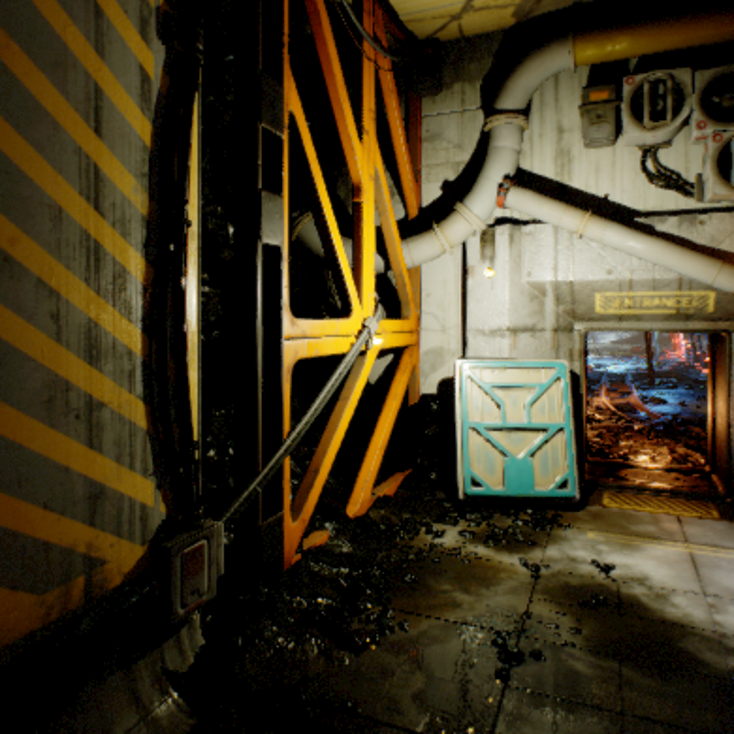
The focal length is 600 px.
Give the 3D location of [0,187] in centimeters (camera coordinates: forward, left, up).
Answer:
(292, 188, 93)

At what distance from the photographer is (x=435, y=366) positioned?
32.8 ft

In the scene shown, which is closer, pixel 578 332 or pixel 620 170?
pixel 620 170

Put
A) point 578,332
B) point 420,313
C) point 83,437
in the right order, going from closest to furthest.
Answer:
1. point 83,437
2. point 578,332
3. point 420,313

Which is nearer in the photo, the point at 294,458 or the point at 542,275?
the point at 294,458

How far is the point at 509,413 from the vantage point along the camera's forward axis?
8.80 meters

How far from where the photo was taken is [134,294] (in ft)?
12.6

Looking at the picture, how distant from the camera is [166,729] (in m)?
3.95

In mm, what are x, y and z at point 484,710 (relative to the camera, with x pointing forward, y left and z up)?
(4304, -776, -2285)

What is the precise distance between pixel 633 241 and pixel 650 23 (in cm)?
289

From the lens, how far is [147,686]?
4.08m

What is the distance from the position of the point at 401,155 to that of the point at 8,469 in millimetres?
7518

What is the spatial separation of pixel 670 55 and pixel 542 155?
209cm

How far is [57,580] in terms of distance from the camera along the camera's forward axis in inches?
134

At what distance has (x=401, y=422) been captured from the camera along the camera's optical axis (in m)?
10.0

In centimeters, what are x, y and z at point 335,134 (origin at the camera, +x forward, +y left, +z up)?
(927, 50, 371)

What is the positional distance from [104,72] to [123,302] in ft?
4.66

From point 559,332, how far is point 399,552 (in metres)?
4.35

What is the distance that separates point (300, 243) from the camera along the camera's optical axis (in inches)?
378

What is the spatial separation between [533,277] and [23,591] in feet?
25.2

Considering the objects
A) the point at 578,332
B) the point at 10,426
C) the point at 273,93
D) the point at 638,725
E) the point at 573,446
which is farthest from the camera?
the point at 578,332

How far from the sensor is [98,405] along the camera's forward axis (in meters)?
3.62
